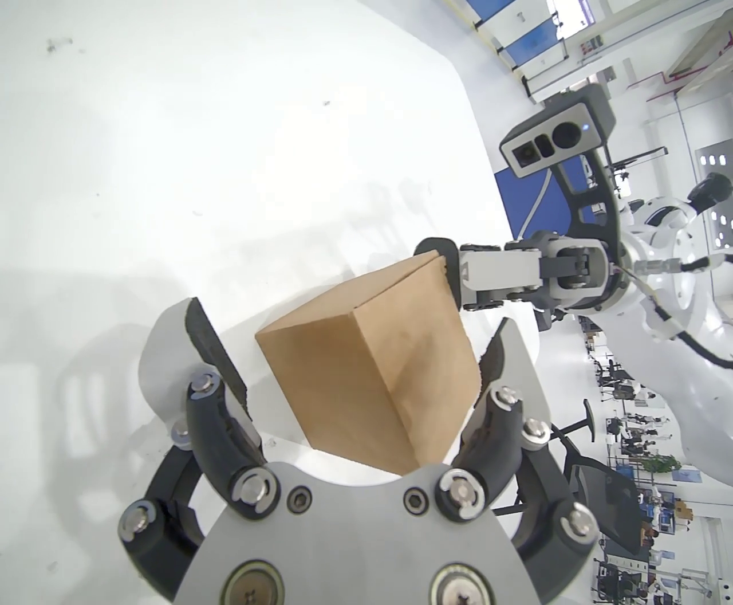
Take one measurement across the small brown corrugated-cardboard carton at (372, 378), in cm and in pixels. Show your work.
Actual span ≈ 10.7 cm
Edges: (292, 408), (469, 343)
Span in the image = √((469 - 292)² + (408 - 343)²) = 189 px
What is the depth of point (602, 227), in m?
0.208
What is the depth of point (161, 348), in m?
0.079
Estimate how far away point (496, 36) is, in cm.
377.7
